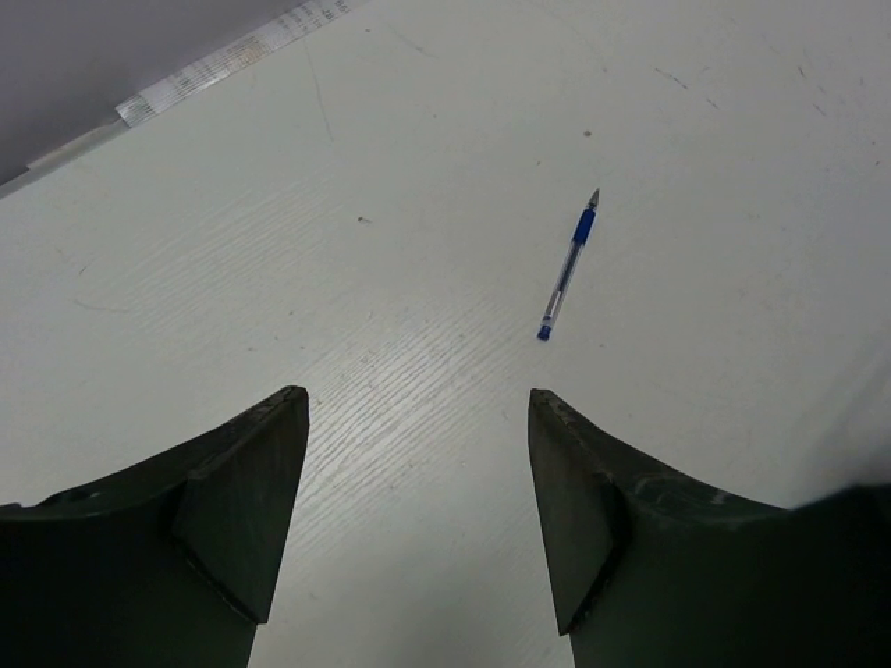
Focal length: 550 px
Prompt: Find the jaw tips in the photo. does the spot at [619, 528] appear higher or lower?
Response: The spot at [619, 528] is lower in the photo.

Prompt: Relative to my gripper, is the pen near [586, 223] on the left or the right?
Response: Pretty sure it's right.

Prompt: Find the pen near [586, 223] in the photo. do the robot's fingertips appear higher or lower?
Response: The robot's fingertips are lower in the photo.

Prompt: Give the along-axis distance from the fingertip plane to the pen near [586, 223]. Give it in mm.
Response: Approx. 260 millimetres.

